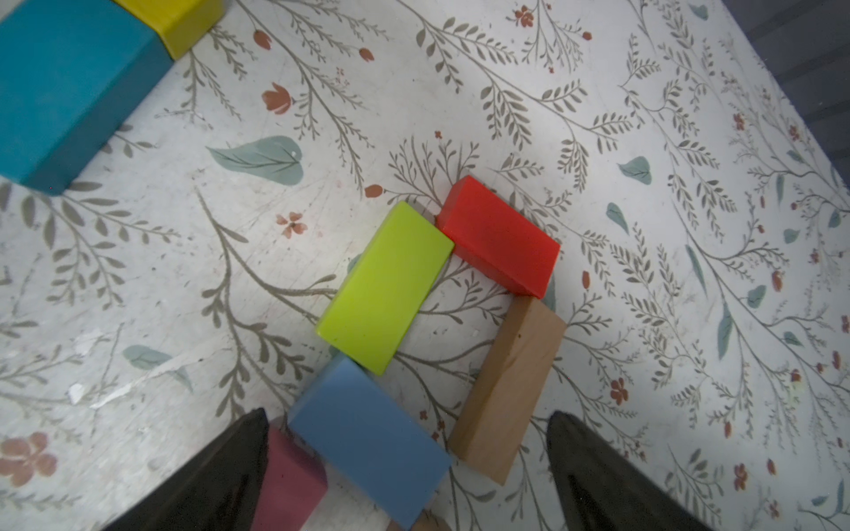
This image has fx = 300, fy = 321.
The in-plane displacement between the gripper axis and the red block seen at 500,242 amounts to 3.9 cm to the right and 3.3 cm up.
I need to move sideways to line up with the plain tan wooden block seen at 491,426, and the move is 3.3 cm to the right.
The forward distance from the fingertips along the tool axis to the plain tan wooden block seen at 491,426 is 2.3 cm.
Measured sideways from the fingers, the position of the blue block seen at 349,421 is 2.4 cm to the left.
To be level with the blue block seen at 349,421, the gripper must still advance 1.0 cm.
